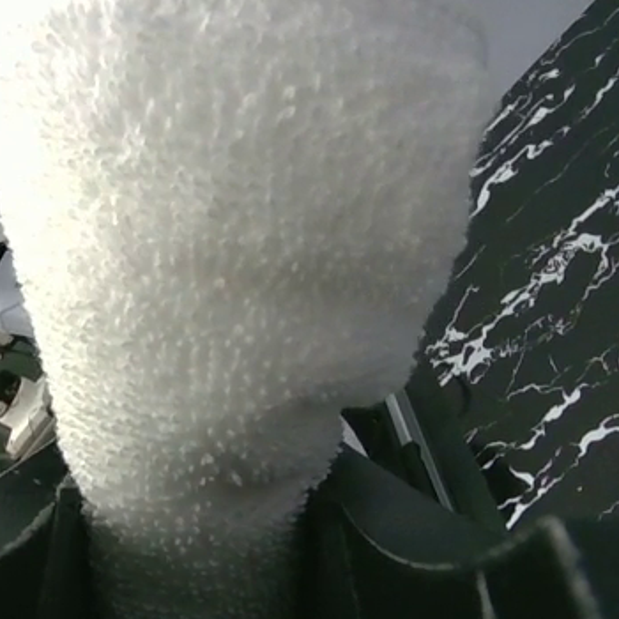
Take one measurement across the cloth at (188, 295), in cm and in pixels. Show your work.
Real size ≈ 4.6 cm
Edge pixels: (31, 309), (447, 274)
Size in pixels = √((447 - 31)² + (309 - 274)²) = 417 px
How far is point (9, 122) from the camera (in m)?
0.07
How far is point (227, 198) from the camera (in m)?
0.06
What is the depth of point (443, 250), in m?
0.07
